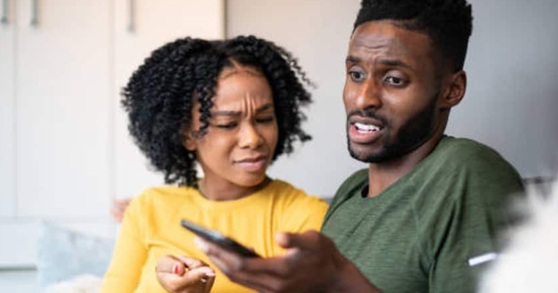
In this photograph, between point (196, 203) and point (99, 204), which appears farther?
point (99, 204)

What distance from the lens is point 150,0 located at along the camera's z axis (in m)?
2.42

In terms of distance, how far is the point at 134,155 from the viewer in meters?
2.42

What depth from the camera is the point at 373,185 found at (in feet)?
3.45

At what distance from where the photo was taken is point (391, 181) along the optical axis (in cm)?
101

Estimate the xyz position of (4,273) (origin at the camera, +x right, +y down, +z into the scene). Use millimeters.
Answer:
(-900, 416, 2433)

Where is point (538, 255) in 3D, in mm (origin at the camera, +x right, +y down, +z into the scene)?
(222, 93, 644)

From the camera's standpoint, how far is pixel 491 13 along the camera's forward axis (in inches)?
53.4

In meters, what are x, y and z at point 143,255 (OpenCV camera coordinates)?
(-0.23, 0.19, 1.28)

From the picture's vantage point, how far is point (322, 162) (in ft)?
6.11

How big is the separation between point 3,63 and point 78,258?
916 mm

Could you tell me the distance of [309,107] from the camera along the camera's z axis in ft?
5.29

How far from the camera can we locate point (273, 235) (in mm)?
1252

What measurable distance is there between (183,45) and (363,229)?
1.89 ft

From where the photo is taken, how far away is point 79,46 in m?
2.42

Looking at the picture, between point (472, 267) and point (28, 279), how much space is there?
6.48 feet

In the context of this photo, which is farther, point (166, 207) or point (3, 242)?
point (3, 242)

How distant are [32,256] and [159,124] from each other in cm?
129

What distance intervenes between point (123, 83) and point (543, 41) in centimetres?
136

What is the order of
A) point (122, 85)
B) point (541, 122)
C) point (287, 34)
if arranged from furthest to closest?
point (122, 85) > point (287, 34) > point (541, 122)

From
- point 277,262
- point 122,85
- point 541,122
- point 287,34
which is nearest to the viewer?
point 277,262

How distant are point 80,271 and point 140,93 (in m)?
0.58

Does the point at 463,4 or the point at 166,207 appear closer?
the point at 463,4
